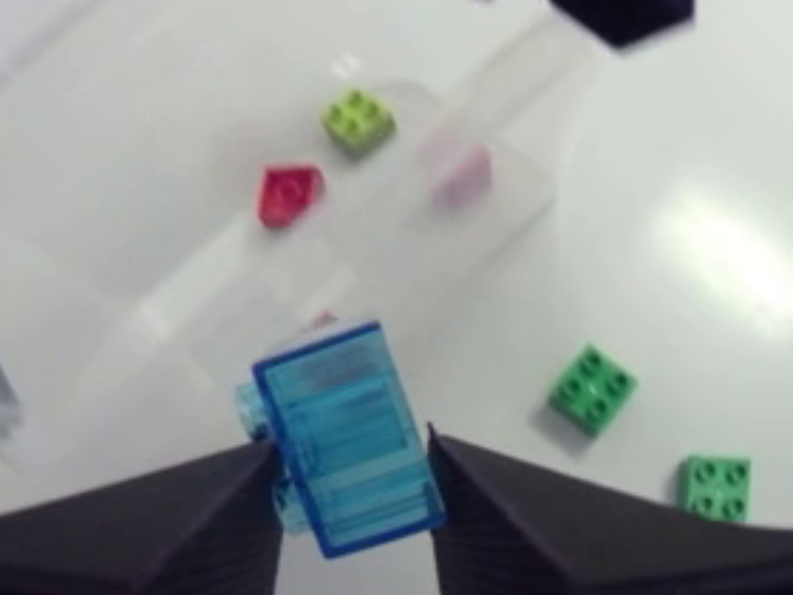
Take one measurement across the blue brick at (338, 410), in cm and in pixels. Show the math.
Actual size ≈ 3.5 cm
Endpoints: (316, 339), (380, 542)
Size in the image = √((380 - 316)² + (542 - 339)²) = 213 px
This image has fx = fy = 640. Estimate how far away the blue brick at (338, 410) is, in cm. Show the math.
Distance from the camera = focal length × actual size / size in the image = 640 × 3.5 / 213 = 10.5 cm
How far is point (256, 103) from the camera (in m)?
0.42
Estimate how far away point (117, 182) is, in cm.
42.0
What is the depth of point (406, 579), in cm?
28.1
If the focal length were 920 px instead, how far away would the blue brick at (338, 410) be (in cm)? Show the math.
Distance from the camera = focal length × actual size / size in the image = 920 × 3.5 / 213 = 15.1 cm
